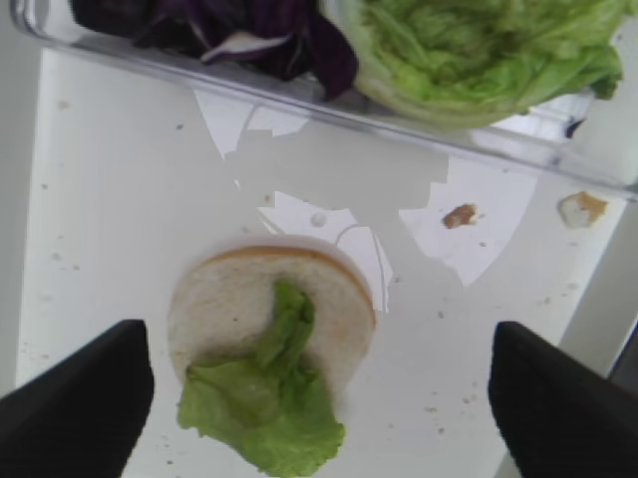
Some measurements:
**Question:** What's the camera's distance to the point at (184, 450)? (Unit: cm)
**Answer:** That's 24.0 cm.

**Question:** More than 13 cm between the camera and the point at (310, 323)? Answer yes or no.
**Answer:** yes

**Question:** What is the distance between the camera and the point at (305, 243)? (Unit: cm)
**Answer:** Depth: 20.5 cm.

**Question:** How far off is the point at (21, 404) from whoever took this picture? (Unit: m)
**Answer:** 0.080 m or so.

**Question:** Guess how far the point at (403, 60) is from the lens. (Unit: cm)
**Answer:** Approximately 16.3 cm.

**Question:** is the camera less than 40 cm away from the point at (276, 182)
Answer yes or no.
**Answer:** yes

